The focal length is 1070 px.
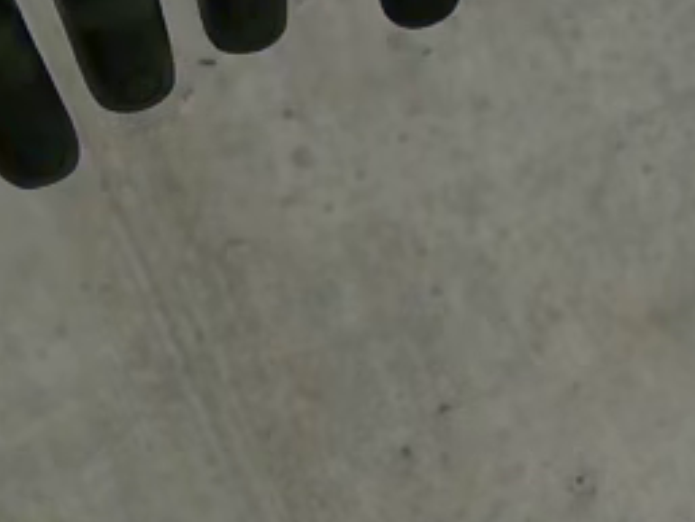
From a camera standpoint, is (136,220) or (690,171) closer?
(136,220)

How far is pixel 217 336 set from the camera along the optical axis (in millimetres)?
659

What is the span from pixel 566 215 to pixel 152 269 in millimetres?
293

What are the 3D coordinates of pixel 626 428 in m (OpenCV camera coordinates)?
(0.203, 0.121, 0.752)

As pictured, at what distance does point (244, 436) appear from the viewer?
2.153 ft

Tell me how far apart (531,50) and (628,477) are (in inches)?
12.29

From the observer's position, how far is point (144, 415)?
638 millimetres

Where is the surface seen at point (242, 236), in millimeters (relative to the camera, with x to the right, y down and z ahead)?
(-64, -14, 672)

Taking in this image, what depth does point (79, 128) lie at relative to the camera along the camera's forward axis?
0.647 meters

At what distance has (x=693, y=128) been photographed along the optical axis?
804 millimetres

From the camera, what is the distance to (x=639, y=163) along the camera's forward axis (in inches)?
30.80

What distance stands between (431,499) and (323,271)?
0.166 m

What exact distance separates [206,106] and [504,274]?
22.5cm

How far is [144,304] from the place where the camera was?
2.122ft

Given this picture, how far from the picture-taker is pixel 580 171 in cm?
76.4

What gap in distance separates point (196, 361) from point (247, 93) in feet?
0.555

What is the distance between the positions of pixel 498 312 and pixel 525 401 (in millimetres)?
65

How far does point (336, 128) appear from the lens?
703 millimetres

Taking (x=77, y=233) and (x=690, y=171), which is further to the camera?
(x=690, y=171)

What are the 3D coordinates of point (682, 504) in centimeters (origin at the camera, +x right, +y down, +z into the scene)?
(25.1, 18.1, 76.2)
